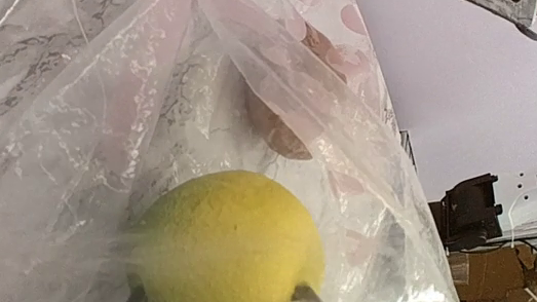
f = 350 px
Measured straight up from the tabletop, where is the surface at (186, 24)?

about 0.0 centimetres

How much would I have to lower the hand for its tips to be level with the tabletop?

about 4.3 centimetres

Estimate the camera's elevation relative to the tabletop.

about 11.6 centimetres

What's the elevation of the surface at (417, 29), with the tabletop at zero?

about 4.8 centimetres

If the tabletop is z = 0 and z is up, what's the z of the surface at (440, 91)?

about 5.3 centimetres

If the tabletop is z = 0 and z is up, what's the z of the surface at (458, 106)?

about 7.8 centimetres

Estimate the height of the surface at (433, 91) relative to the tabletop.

about 3.9 centimetres

